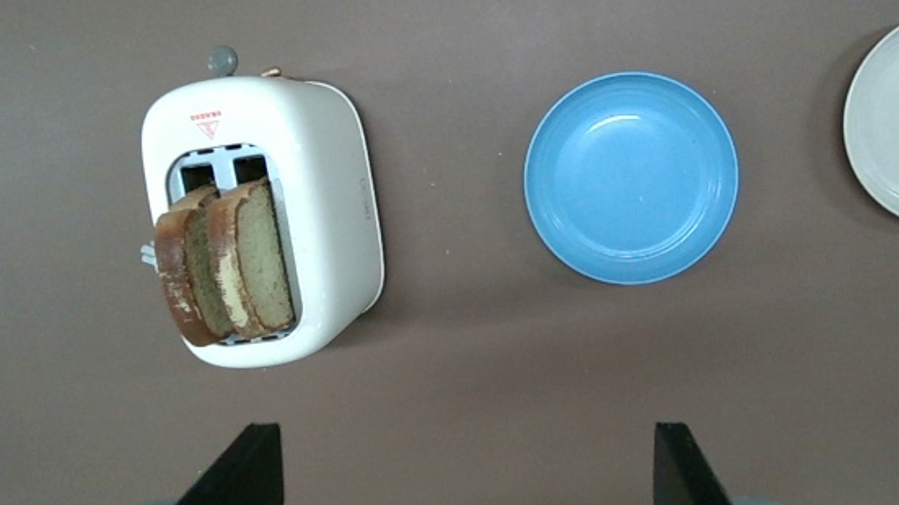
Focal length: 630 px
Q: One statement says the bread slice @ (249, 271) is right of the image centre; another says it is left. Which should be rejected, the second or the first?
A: the first
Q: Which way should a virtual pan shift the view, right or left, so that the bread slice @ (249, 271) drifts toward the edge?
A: right
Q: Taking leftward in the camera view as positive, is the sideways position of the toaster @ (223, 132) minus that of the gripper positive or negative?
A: positive
